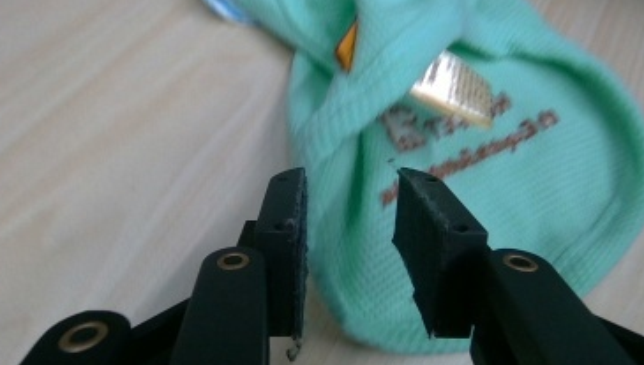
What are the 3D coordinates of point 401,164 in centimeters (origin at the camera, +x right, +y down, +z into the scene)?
(3.1, -0.7, 14.9)

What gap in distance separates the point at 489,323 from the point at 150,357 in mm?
58

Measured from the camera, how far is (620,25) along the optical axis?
207mm

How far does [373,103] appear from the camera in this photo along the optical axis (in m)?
0.133

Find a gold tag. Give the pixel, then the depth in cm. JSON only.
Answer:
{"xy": [452, 89], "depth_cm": 15.7}

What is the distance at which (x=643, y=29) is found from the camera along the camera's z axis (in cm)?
20.7

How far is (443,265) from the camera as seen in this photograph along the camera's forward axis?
7.5cm

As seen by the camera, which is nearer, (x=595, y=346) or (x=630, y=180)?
(x=595, y=346)

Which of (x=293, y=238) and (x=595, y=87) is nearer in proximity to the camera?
(x=293, y=238)

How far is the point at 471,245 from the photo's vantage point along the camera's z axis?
2.91 inches

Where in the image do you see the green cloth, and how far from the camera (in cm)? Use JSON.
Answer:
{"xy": [491, 168], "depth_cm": 16.1}

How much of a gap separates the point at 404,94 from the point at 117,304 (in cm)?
12.8

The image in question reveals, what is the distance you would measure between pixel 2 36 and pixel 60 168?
0.248ft

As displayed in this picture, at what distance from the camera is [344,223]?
13.0 cm

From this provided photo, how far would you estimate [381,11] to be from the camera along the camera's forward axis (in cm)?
15.3

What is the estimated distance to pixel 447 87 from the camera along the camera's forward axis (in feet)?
0.512

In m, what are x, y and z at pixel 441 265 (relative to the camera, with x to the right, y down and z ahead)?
(0.023, 0.016, 0.075)

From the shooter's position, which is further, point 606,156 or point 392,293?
point 606,156

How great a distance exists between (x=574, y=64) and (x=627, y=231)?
7.9cm
